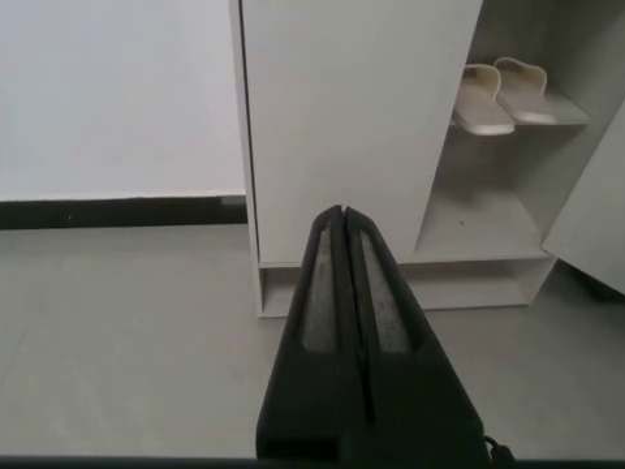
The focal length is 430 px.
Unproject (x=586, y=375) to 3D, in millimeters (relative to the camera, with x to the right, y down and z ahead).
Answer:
(503, 260, 779)

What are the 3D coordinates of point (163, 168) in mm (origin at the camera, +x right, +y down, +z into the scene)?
(-317, -139, 904)

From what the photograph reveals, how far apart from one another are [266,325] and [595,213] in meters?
0.59

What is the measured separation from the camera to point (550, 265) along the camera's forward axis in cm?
77.7

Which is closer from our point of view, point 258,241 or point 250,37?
point 250,37

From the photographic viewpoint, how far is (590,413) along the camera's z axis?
73.4 centimetres

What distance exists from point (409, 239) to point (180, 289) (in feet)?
1.54

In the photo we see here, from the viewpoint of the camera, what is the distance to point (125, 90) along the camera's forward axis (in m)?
0.79

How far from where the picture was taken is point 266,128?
526 mm

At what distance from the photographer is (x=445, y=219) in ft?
2.71

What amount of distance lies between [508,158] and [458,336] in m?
0.40

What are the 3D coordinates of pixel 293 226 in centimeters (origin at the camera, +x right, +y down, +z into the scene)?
(-2.9, -1.2, 64.1)

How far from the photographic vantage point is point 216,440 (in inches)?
26.71

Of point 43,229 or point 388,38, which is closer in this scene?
point 388,38

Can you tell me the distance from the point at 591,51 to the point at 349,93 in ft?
1.44

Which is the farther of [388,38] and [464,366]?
[464,366]

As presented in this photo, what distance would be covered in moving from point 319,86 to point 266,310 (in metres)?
0.44

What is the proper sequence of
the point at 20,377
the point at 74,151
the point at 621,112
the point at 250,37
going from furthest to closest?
the point at 74,151
the point at 20,377
the point at 621,112
the point at 250,37

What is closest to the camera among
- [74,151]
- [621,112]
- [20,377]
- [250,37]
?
[250,37]

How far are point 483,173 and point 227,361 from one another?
658 millimetres

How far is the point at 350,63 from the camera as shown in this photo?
0.49 metres

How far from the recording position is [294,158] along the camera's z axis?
56.2 cm

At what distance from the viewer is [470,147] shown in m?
0.96
